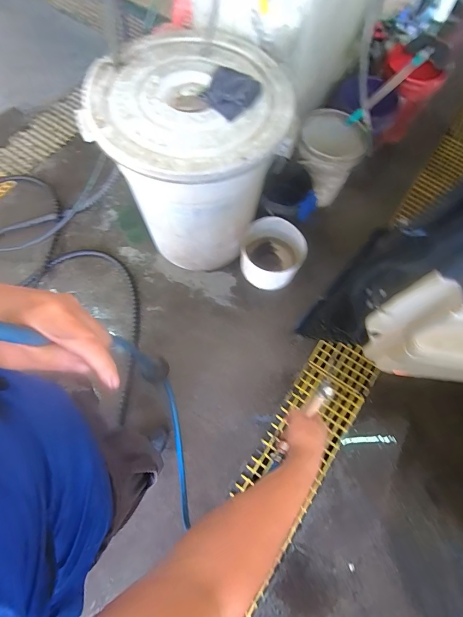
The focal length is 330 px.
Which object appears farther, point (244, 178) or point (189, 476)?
point (189, 476)

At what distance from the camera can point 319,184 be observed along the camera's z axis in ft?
5.497

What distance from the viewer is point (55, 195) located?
1.819 m

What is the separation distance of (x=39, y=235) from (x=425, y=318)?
1.733m

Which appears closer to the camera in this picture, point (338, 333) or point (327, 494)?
point (338, 333)

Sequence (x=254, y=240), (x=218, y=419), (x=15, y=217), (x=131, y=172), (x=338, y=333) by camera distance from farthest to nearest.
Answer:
(x=15, y=217), (x=254, y=240), (x=218, y=419), (x=338, y=333), (x=131, y=172)

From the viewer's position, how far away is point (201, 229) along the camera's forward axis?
124.6cm

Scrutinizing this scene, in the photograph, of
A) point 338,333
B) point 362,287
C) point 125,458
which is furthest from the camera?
point 338,333

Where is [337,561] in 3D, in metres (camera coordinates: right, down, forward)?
(0.382, 0.916, 1.193)

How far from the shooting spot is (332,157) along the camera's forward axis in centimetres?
149.5

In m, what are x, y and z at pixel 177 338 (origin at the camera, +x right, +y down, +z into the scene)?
(-0.254, 0.141, 1.558)

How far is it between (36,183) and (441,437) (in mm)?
2573

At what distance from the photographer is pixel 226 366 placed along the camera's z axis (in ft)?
5.037

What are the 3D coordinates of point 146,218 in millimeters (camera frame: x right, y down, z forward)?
(-325, -342, 1255)

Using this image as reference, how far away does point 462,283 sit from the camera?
47.4cm

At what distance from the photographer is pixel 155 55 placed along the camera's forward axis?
3.563 ft

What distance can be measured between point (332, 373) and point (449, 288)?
39.49 inches

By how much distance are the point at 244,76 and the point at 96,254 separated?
1.064 metres

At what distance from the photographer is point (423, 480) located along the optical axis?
1641 millimetres

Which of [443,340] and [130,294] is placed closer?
[443,340]

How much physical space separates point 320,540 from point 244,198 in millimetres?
1284

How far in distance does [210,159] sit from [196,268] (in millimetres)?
722

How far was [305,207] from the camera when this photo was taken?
1563 millimetres
